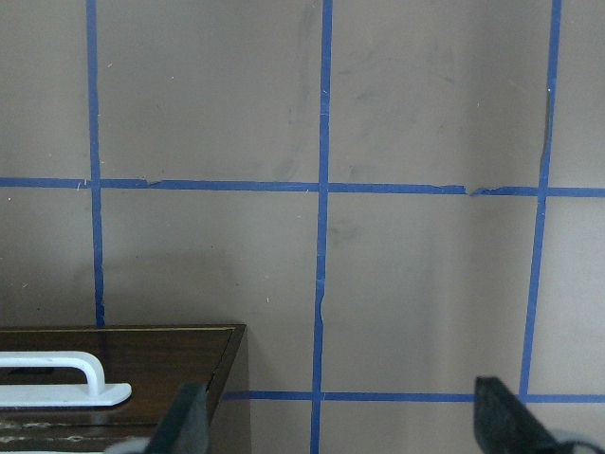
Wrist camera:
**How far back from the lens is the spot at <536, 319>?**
495 millimetres

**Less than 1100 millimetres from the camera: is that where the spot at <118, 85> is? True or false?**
true

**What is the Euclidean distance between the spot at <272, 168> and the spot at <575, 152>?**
325 millimetres

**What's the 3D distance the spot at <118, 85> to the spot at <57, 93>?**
64 millimetres

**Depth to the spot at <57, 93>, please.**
457 millimetres

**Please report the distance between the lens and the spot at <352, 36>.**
453 millimetres

